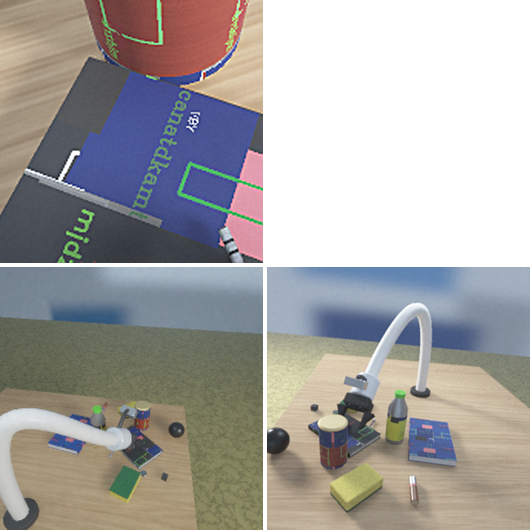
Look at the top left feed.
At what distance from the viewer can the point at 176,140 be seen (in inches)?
5.95

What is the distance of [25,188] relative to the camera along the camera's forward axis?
0.494ft

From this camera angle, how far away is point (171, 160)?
5.85 inches

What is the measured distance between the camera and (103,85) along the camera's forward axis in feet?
0.534

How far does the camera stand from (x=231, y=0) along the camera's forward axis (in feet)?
0.429
